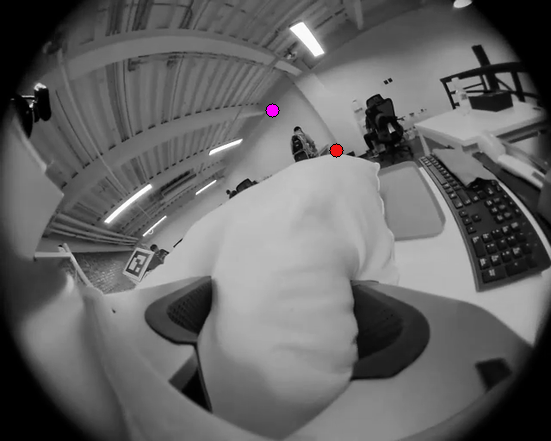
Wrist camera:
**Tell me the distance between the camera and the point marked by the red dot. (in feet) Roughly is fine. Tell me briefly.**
11 feet or so.

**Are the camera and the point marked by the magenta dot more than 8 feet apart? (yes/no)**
Yes.

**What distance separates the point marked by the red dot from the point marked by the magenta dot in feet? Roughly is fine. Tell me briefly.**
Straight line: 8 feet.

